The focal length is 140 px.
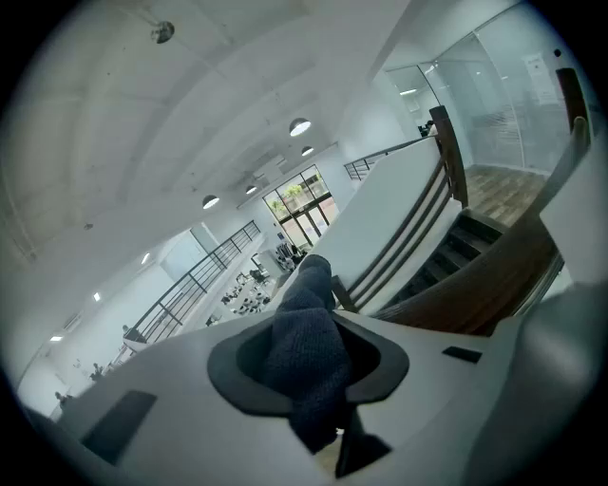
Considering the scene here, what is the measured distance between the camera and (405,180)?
4.352ft

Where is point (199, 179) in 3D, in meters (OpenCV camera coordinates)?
(-3.144, -1.857, 3.559)

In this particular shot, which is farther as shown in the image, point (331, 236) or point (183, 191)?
point (183, 191)

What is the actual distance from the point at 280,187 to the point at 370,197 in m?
6.86

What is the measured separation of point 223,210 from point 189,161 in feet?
11.93

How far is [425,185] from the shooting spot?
1294 mm

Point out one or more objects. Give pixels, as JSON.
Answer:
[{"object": "dark cloth", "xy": [306, 351]}]

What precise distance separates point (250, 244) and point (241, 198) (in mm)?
2385

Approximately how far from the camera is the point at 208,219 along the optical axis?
16.913ft

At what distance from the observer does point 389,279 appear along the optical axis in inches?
71.85

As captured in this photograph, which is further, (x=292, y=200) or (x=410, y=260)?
(x=292, y=200)

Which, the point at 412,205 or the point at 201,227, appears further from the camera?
the point at 201,227

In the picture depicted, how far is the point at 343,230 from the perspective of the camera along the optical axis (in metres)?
1.67

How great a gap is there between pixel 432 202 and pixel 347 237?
1.15 meters

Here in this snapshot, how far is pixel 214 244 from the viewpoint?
5115mm

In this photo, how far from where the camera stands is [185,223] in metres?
4.15

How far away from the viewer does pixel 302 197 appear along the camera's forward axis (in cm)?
761.7

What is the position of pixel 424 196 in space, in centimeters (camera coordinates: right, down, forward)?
(137.3, -51.3, 133.1)
